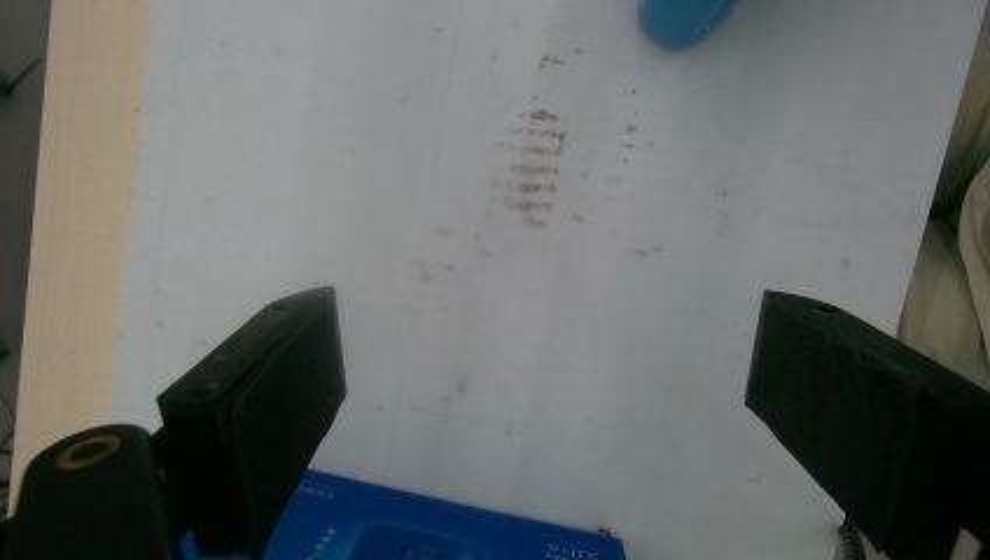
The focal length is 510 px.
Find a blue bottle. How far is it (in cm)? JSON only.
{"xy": [678, 22], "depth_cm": 26.7}
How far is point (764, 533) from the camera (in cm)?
32.7
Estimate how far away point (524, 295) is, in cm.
32.2
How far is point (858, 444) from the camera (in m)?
0.069
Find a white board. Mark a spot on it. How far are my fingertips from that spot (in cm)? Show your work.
Where the fingertips would meet: at (538, 314), depth: about 11.4 cm
White board: at (552, 187), depth: about 31.4 cm
Ahead = object depth - fingertip depth = 31.4 - 11.4 = 20.0 cm
Right of the fingertips: about 2.5 cm
Down from the fingertips: about -6.5 cm
Total distance = sqrt(ahead^2 + right^2 + down^2) = sqrt(20.0^2 + 2.5^2 + (-6.5)^2) = 21.2 cm
